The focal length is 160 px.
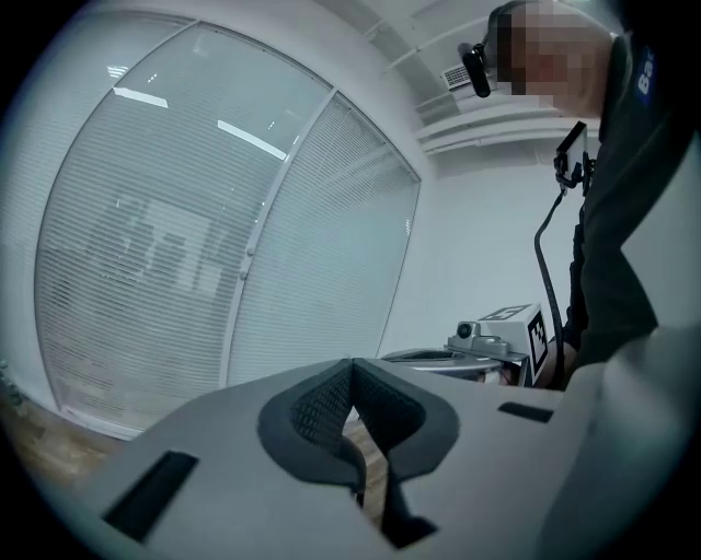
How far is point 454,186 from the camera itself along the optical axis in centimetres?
122.0

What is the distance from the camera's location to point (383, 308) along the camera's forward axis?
1227 millimetres

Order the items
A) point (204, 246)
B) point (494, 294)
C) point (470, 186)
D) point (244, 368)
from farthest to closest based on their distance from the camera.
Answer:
point (470, 186) → point (494, 294) → point (244, 368) → point (204, 246)

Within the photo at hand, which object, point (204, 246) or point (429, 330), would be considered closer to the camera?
point (204, 246)

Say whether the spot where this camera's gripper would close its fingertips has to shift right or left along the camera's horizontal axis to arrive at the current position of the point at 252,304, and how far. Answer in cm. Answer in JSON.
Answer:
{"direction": "left", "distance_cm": 47.2}

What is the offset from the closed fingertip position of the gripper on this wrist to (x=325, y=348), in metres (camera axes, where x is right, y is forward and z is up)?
(-0.166, 0.863, -0.368)

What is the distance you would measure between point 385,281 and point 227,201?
1.060 metres

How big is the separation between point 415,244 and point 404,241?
0.100 metres

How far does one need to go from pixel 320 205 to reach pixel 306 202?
0.082 m

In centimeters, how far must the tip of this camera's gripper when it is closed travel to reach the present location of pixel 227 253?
77.4

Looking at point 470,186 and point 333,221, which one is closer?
point 333,221

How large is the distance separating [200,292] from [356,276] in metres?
0.833

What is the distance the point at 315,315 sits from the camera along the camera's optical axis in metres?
0.910

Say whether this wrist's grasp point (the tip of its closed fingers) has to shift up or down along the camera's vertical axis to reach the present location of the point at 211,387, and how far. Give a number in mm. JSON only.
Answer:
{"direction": "down", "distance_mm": 484}

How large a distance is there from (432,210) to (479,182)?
1.631 feet

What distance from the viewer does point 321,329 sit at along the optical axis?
94.1cm

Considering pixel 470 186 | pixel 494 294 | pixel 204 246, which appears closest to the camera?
pixel 204 246

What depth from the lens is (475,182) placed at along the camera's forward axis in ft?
3.605

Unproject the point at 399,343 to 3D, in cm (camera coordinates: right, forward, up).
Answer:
(37.2, 121.5, -49.7)

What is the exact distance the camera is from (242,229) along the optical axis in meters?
0.646

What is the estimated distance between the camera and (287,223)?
75.6 cm

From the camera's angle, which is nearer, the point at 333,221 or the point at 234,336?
the point at 234,336

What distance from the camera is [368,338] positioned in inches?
46.28

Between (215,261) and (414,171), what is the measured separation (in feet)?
5.070

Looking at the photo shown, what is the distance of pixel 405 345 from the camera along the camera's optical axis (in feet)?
3.876

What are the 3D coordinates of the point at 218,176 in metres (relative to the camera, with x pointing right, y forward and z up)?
(-0.588, 0.542, 0.461)

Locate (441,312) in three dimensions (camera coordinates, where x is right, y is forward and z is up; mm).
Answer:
(647, 1087, -228)
